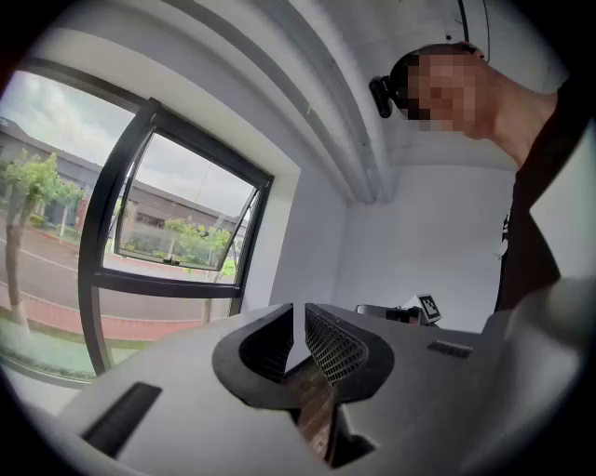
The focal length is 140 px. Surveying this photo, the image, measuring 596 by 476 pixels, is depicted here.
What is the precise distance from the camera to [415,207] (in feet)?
3.966

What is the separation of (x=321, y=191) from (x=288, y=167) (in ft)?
1.245

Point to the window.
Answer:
[178, 231]

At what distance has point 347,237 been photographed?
5.248 ft

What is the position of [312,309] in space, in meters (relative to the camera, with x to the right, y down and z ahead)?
(0.010, 0.052, 0.094)

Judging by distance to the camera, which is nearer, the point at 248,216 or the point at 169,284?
the point at 169,284

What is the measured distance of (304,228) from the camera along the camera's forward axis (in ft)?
3.198

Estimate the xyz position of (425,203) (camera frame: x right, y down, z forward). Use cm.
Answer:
(132.0, -35.9, 115.8)

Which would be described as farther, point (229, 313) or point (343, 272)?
point (343, 272)

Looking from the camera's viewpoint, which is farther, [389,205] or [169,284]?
[389,205]

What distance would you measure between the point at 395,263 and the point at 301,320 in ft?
3.420

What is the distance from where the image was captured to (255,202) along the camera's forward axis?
1.005 metres

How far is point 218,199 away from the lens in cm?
90.2

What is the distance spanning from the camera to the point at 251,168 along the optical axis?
88.2cm

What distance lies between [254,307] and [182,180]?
90.6 centimetres

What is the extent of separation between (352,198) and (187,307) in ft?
6.204

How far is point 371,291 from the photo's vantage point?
129.7cm

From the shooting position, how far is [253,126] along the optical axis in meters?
0.567
